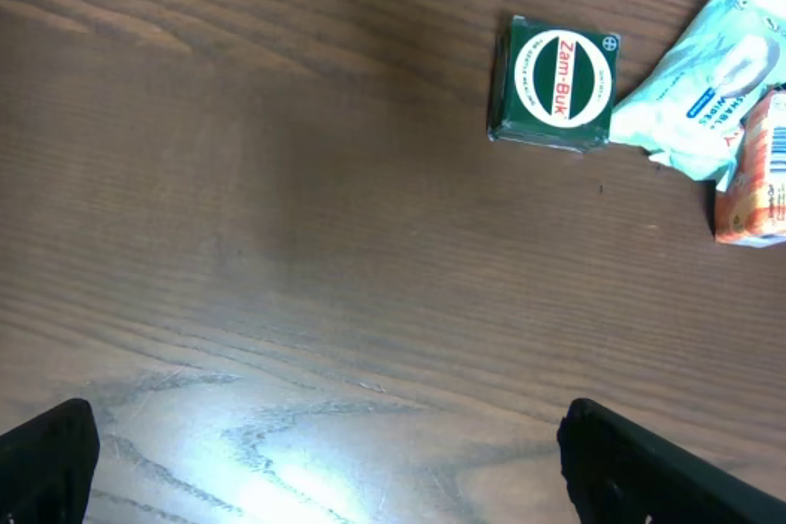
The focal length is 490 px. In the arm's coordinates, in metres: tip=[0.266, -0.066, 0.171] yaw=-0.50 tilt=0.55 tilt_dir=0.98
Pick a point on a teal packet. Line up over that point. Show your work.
Teal packet: pixel (733, 54)
Where the gripper would land: (304, 344)
Offset right in the image ≈ 0.233 m
Offset up in the image ≈ 0.162 m
Image right, in the arm's axes = (cos(yaw), sin(yaw)) = (cos(-0.50), sin(-0.50)) = (0.878, -0.479)
Image up, in the arm's axes = (-sin(yaw), cos(yaw)) = (0.479, 0.878)
Move = offset right × image right + offset up × image up = 0.233 × (0.878, -0.479) + 0.162 × (0.479, 0.878) = (0.282, 0.031) m
New position = tip + move = (0.266, -0.066) + (0.282, 0.031) = (0.548, -0.035) m
Length of the move = √(0.282² + 0.031²) = 0.284 m
Lined up before the move (within 0.02 m)? 0.284 ≥ 0.02, so no
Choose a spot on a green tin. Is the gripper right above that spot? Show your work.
Green tin: pixel (554, 73)
Where the gripper would land: (304, 344)
Offset right in the image ≈ 0.134 m
Offset up in the image ≈ 0.151 m
Image right, in the arm's axes = (cos(yaw), sin(yaw)) = (cos(-0.50), sin(-0.50)) = (0.878, -0.479)
Image up, in the arm's axes = (-sin(yaw), cos(yaw)) = (0.479, 0.878)
Move = offset right × image right + offset up × image up = 0.134 × (0.878, -0.479) + 0.151 × (0.479, 0.878) = (0.190, 0.068) m
New position = tip + move = (0.266, -0.066) + (0.190, 0.068) = (0.456, 0.002) m
Length of the move = √(0.190² + 0.068²) = 0.202 m
Lined up (within 0.02 m)? 0.202 ≥ 0.02, so no
